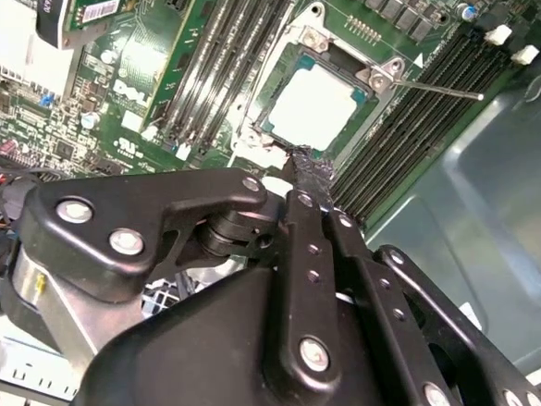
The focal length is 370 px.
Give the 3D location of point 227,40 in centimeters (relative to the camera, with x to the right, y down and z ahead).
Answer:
(-2.4, -9.2, 20.6)

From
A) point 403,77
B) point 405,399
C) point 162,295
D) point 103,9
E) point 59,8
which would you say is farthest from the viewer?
point 162,295

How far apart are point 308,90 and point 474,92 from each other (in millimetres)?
90

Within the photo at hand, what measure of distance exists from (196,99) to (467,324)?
18.6cm

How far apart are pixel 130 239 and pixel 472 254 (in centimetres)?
17.4

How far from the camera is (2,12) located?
0.655 feet

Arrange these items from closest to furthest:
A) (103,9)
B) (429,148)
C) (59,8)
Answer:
(59,8)
(103,9)
(429,148)

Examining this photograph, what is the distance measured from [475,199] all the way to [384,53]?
0.318 feet

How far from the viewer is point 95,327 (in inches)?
2.56

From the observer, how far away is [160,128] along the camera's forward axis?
231mm

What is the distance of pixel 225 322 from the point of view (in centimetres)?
6.9

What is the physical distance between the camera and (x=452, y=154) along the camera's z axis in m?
0.236

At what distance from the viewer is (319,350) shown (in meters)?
0.063

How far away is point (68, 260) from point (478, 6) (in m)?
0.224

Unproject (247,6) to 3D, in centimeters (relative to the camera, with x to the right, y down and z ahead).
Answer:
(-1.2, -10.6, 19.6)

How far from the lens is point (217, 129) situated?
0.776 ft

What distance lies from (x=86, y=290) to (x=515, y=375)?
0.332 feet

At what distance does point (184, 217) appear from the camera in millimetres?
94

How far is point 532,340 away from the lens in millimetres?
137

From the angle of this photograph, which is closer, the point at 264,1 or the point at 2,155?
the point at 264,1

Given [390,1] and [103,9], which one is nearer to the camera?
[103,9]

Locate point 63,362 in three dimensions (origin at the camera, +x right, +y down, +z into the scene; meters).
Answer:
(-0.147, 0.113, 0.259)

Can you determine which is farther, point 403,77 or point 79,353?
point 403,77
